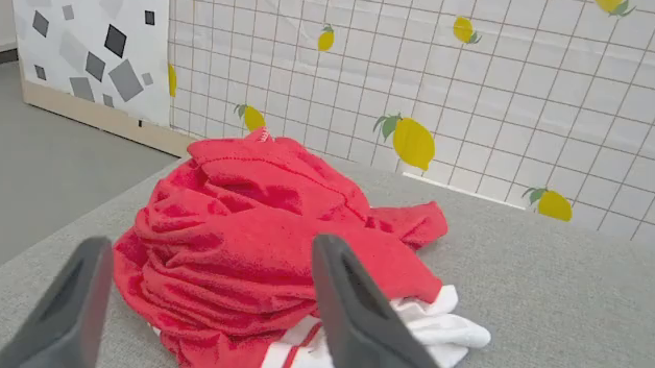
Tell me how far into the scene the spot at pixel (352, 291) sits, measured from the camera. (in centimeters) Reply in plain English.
Approximately 9.6 centimetres.
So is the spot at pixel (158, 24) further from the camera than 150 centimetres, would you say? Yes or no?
no
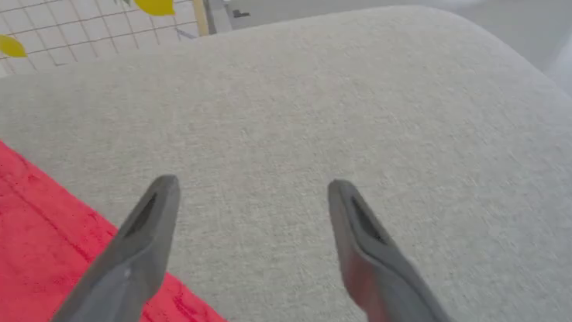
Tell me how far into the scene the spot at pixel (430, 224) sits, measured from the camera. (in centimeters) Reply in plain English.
Approximately 22.5 centimetres.
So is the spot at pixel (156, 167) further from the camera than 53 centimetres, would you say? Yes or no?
no
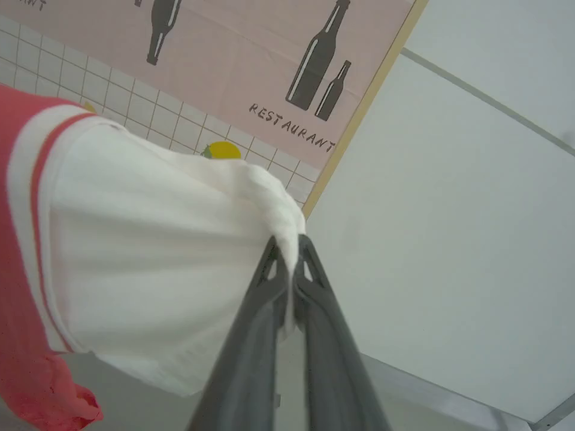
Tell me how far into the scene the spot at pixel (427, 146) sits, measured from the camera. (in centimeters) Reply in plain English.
Approximately 68.6 centimetres.
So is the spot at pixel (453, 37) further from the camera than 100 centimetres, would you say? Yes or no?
no
